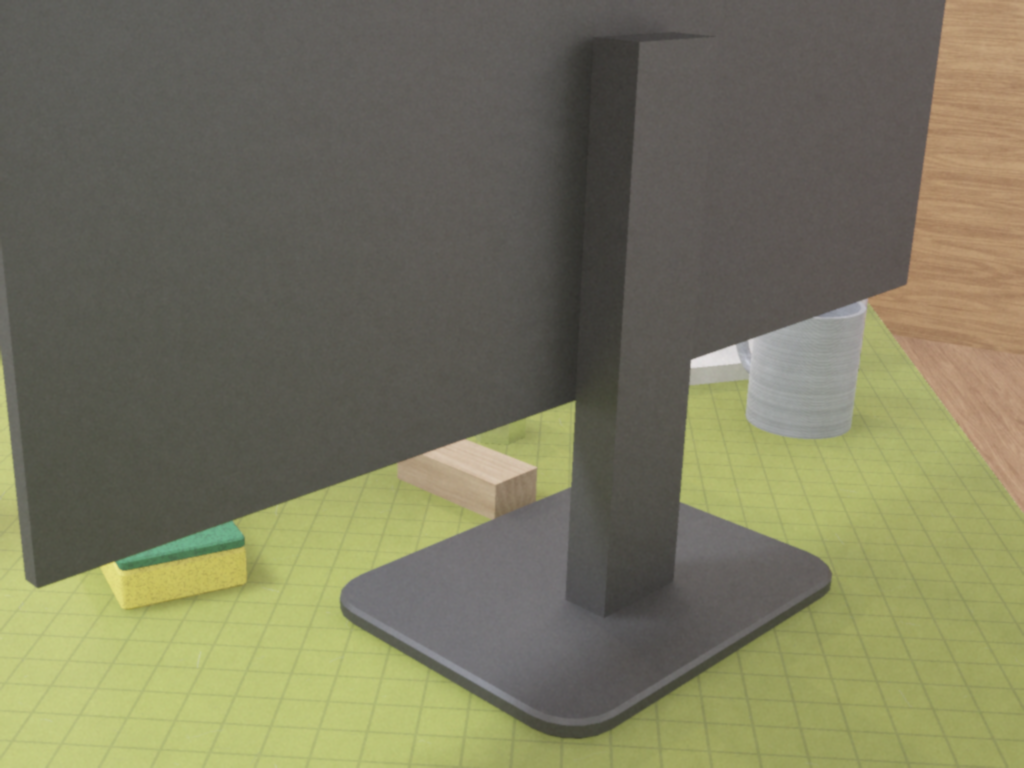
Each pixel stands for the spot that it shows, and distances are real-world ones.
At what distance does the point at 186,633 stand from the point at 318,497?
163 mm

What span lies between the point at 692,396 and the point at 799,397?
0.10 meters

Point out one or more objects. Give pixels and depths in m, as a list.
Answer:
- mug (805, 375): 0.871 m

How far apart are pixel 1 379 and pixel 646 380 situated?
551 millimetres

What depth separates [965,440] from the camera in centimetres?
89.2

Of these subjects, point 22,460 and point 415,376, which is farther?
point 415,376

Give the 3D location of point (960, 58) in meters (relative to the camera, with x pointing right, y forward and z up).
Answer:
(1.315, 3.832, 0.954)

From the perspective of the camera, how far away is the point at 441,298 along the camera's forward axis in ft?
1.74

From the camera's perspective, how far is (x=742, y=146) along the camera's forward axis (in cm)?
65.9

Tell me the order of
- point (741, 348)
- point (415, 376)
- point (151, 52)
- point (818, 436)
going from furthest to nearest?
point (741, 348)
point (818, 436)
point (415, 376)
point (151, 52)

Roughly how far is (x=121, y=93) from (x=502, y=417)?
23.3cm

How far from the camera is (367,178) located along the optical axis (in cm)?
48.7

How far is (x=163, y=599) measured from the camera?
0.65 metres

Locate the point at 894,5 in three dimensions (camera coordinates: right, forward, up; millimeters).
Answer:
(214, 732, 212)

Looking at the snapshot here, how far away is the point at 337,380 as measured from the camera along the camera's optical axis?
1.647ft

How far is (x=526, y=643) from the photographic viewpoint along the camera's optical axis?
1.989 ft

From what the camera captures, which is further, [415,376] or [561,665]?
[561,665]

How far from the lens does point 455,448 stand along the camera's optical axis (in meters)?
0.79
